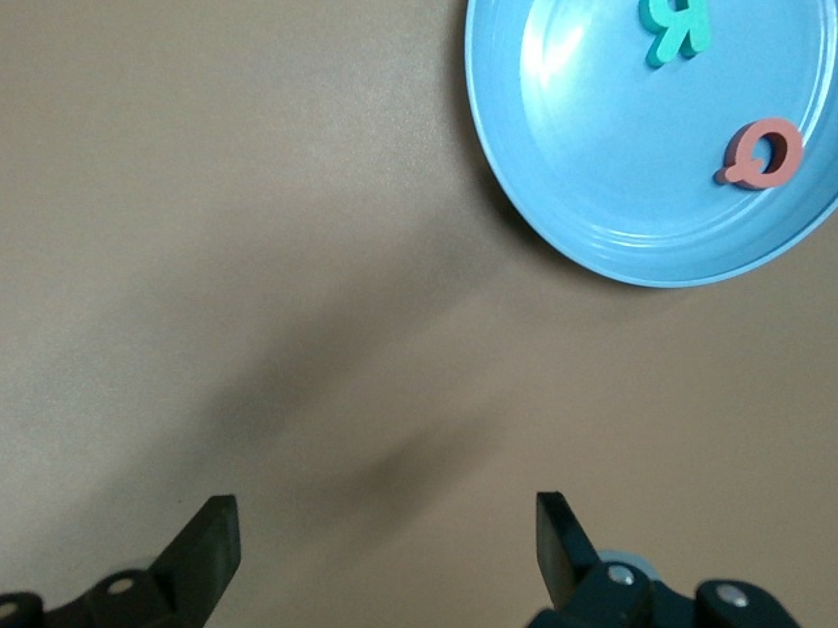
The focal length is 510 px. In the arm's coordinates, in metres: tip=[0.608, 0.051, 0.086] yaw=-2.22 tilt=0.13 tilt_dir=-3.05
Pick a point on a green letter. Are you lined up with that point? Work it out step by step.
Green letter: at (682, 26)
Where the gripper would land: (381, 398)
Offset right in the image ≈ 0.135 m
Offset up in the image ≈ 0.168 m
Image right, in the arm's axes = (cos(yaw), sin(yaw)) = (cos(-2.22), sin(-2.22)) = (-0.605, -0.797)
Image up, in the arm's axes = (-sin(yaw), cos(yaw)) = (0.797, -0.605)
Move = offset right × image right + offset up × image up = 0.135 × (-0.605, -0.797) + 0.168 × (0.797, -0.605) = (0.052, -0.209) m
New position = tip + move = (0.608, 0.051) + (0.052, -0.209) = (0.660, -0.158) m
Length of the move = √(0.052² + (-0.209)²) = 0.215 m
Lined up (within 0.02 m)? 0.215 ≥ 0.02, so no
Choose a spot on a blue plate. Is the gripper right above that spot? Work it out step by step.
Blue plate: at (604, 144)
Where the gripper would land: (381, 398)
Offset right in the image ≈ 0.105 m
Offset up in the image ≈ 0.120 m
Image right, in the arm's axes = (cos(yaw), sin(yaw)) = (cos(-2.22), sin(-2.22)) = (-0.605, -0.797)
Image up, in the arm's axes = (-sin(yaw), cos(yaw)) = (0.797, -0.605)
Move = offset right × image right + offset up × image up = 0.105 × (-0.605, -0.797) + 0.120 × (0.797, -0.605) = (0.032, -0.156) m
New position = tip + move = (0.608, 0.051) + (0.032, -0.156) = (0.640, -0.105) m
Length of the move = √(0.032² + (-0.156)²) = 0.159 m
Lined up (within 0.02 m)? 0.159 ≥ 0.02, so no
